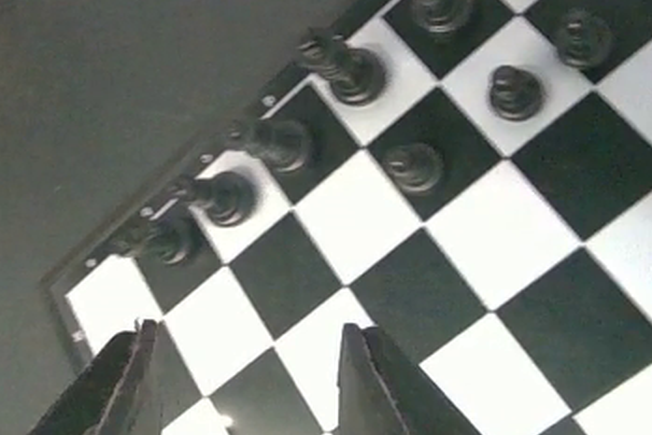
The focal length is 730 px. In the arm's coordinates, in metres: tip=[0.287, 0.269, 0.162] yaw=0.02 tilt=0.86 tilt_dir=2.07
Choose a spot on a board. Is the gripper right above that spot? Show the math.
Board: at (606, 282)
Going straight down, the gripper lands at: (470, 342)
Gap right in the picture ≈ 0.037 m
Gap up in the picture ≈ 0.015 m
Picture right, in the arm's axes = (cos(yaw), sin(yaw)) = (cos(0.02), sin(0.02)) = (1.000, 0.020)
Picture up, in the arm's axes = (-sin(yaw), cos(yaw)) = (-0.020, 1.000)
Move = gap right · picture right + gap up · picture up = 0.037 · (1.000, 0.020) + 0.015 · (-0.020, 1.000) = (0.037, 0.016) m
New position = tip + move = (0.287, 0.269) + (0.037, 0.016) = (0.324, 0.285) m
Length of the move = √(0.037² + 0.016²) = 0.040 m
Lined up (within 0.02 m)? 0.040 ≥ 0.02, so no
